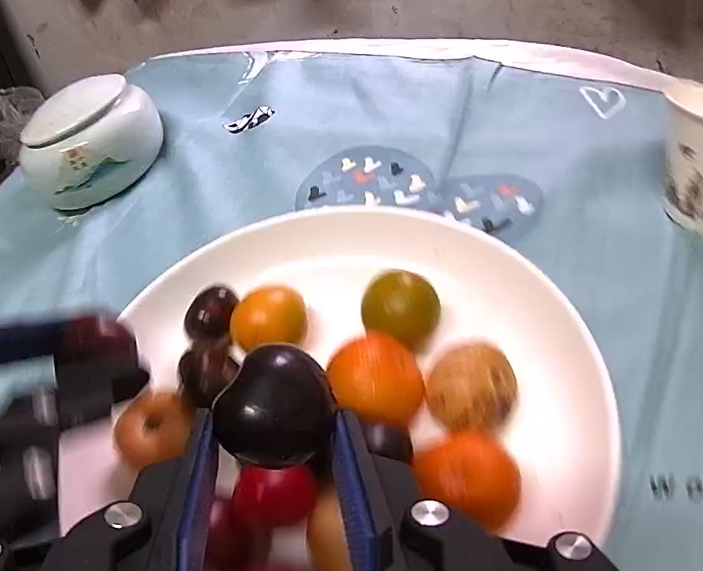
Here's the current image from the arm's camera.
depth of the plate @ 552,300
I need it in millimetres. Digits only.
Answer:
211
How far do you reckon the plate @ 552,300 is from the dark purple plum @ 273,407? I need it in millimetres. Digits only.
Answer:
156
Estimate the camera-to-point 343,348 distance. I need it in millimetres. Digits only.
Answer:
199
